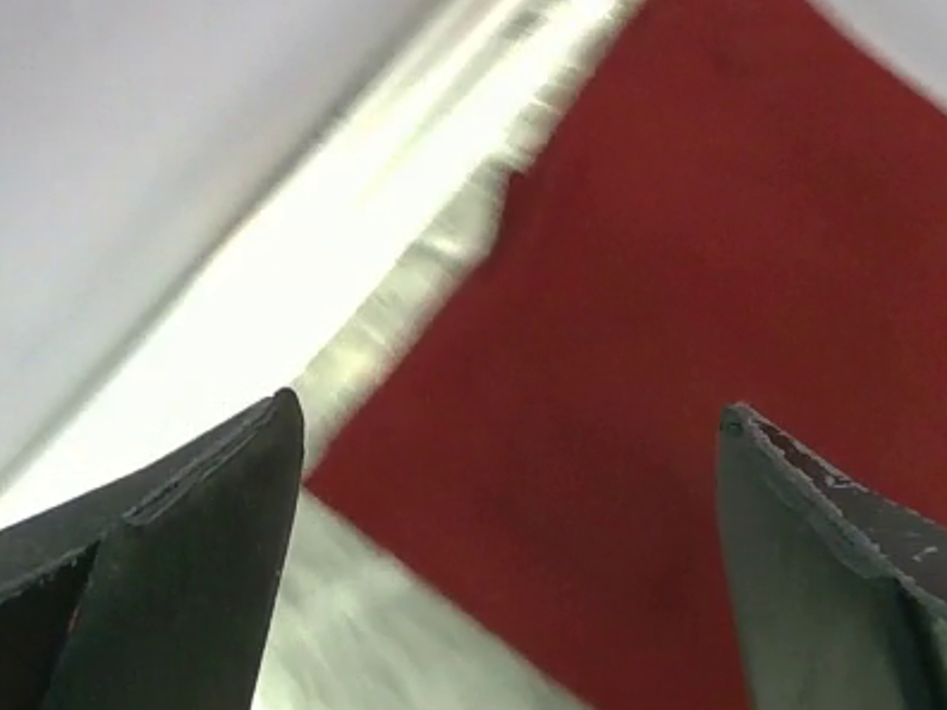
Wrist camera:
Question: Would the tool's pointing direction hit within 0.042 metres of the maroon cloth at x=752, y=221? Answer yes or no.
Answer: no

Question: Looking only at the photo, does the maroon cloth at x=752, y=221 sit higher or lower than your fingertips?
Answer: higher

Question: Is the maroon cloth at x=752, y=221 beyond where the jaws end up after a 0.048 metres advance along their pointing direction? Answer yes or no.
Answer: yes

